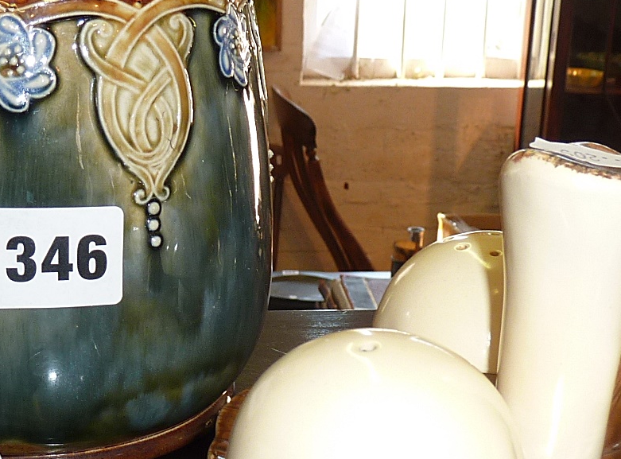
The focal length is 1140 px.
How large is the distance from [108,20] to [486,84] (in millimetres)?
2918

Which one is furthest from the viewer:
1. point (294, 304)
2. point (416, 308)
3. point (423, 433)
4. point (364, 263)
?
point (364, 263)

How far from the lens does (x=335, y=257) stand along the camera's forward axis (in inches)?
111

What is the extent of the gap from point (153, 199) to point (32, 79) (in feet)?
0.27

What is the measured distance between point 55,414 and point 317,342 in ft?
0.67

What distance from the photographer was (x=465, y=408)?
0.40 m

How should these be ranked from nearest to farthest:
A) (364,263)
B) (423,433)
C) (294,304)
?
(423,433) < (294,304) < (364,263)

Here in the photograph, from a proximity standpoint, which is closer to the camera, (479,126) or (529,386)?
(529,386)

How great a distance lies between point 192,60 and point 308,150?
205 cm

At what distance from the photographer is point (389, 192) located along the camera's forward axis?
341 centimetres

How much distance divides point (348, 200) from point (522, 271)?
2944mm

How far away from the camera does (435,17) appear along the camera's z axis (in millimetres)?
3372

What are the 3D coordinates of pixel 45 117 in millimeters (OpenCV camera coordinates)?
(-125, -53, 540)

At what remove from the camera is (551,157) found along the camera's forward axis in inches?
16.9

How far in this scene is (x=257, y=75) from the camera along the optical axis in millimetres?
645

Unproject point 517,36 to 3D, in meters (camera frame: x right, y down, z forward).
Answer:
(0.61, -0.56, 3.41)

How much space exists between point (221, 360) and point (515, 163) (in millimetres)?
247

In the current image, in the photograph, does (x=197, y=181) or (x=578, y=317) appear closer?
(x=578, y=317)

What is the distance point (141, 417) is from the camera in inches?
23.8

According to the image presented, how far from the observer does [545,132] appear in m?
2.97

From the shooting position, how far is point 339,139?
3.35 meters

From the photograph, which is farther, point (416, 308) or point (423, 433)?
point (416, 308)

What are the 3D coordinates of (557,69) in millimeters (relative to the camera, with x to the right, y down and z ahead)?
(618, -397, 2898)
